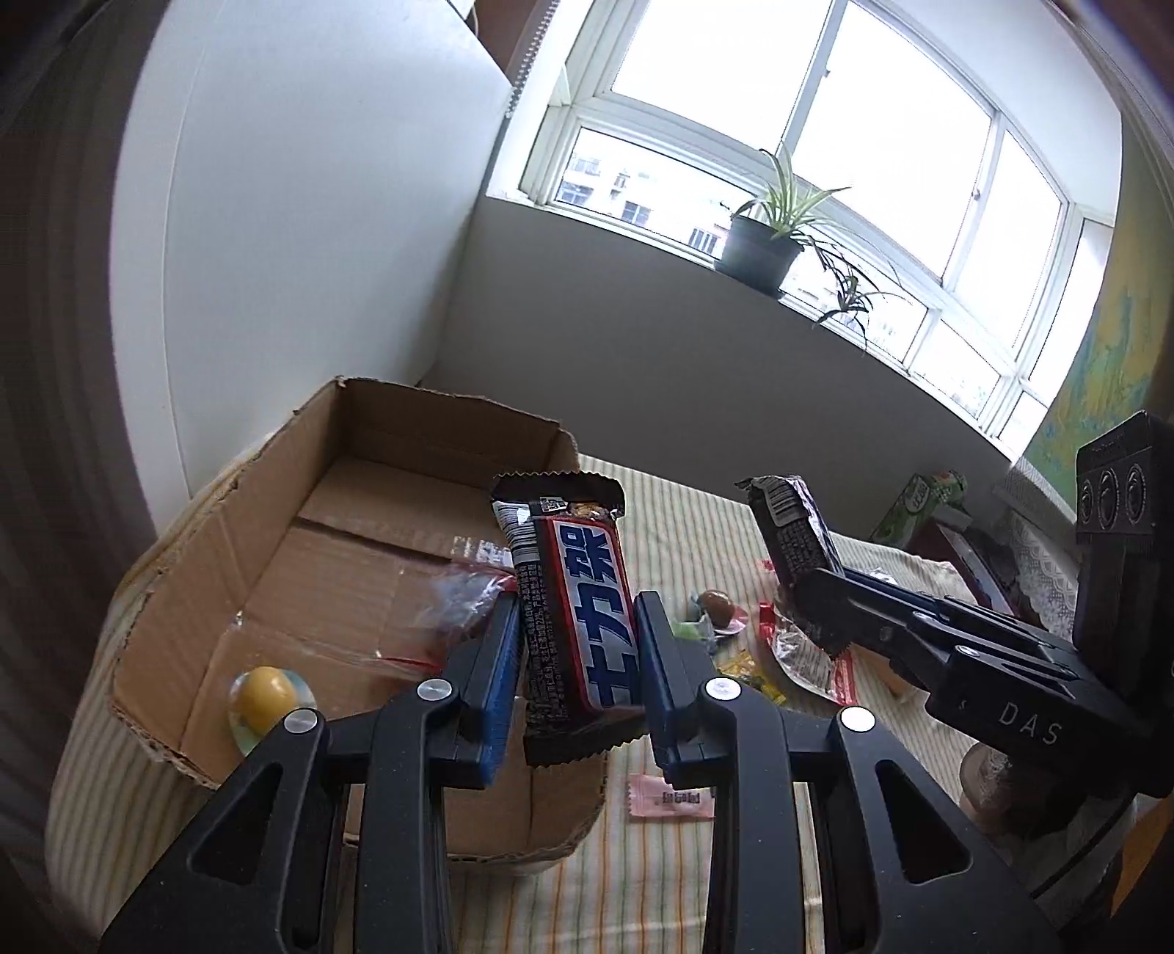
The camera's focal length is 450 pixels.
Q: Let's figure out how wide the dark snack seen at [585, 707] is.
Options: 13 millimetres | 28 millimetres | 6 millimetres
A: 28 millimetres
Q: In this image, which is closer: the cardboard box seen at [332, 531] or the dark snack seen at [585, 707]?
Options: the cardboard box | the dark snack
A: the dark snack
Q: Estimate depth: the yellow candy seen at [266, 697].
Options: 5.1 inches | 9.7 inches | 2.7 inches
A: 5.1 inches
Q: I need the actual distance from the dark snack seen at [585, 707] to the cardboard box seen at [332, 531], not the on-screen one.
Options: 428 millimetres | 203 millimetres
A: 203 millimetres
